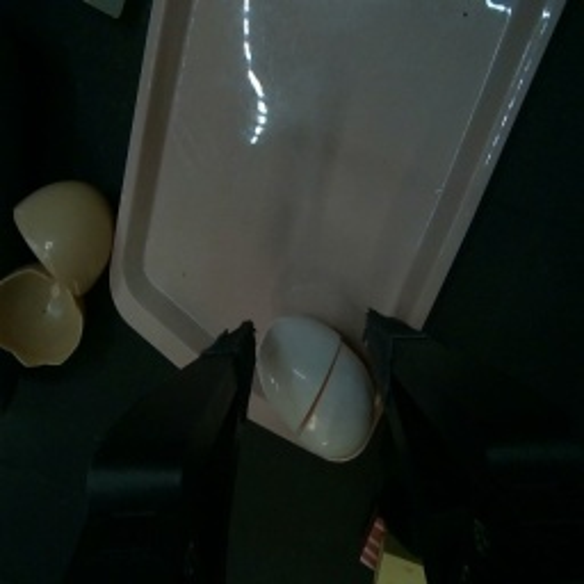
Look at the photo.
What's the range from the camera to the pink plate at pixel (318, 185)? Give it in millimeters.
~159 millimeters.

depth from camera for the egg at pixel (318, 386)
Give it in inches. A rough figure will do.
~6 inches.

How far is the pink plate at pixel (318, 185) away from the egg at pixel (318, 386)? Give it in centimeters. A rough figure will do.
~7 centimeters.

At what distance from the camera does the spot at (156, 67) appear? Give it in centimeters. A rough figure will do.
~16 centimeters.

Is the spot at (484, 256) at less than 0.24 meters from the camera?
Yep.

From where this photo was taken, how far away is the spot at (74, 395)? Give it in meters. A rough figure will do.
~0.22 meters.

